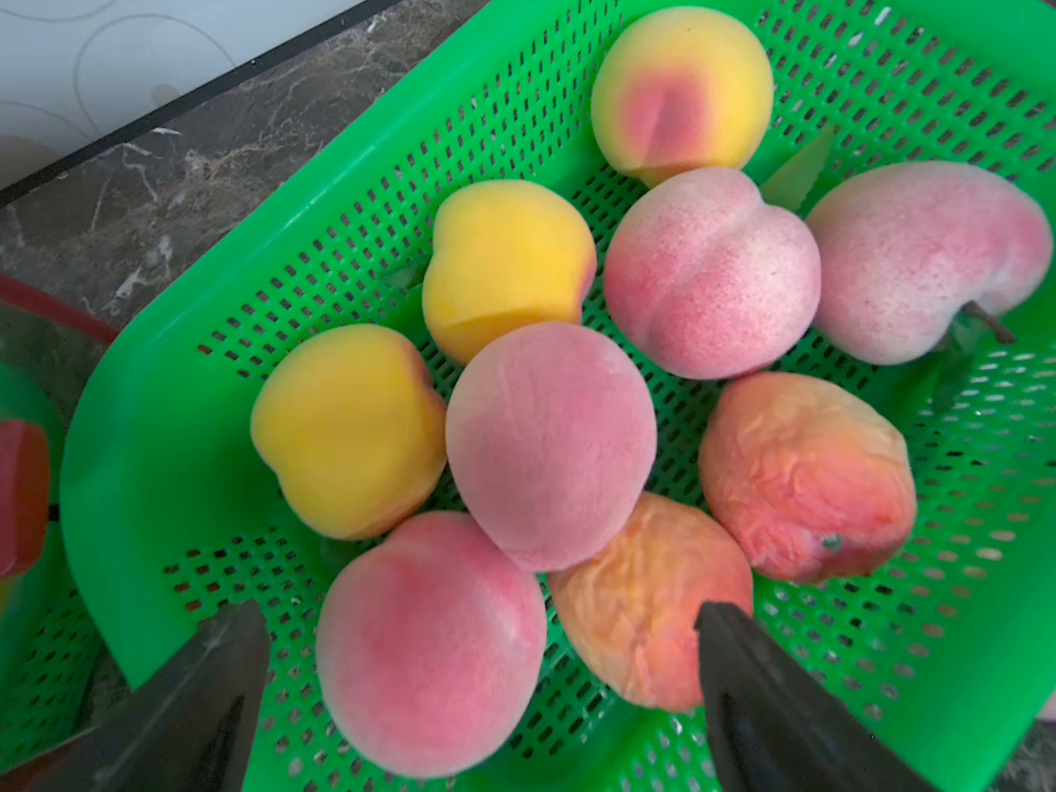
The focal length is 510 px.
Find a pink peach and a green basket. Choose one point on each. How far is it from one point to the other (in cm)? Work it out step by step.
Pink peach: at (432, 642), depth ≈ 15.7 cm
Green basket: at (133, 483), depth ≈ 18.0 cm
Difference across the image ≈ 11.4 cm
Depth difference = 18.0 - 15.7 = 2.3 cm
Straight-line distance = √(difference across the image² + depth difference²) = √(11.4² + 2.3²) = 11.6 cm
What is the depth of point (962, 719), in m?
0.133
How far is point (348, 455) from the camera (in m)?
0.187
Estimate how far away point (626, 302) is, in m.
0.214
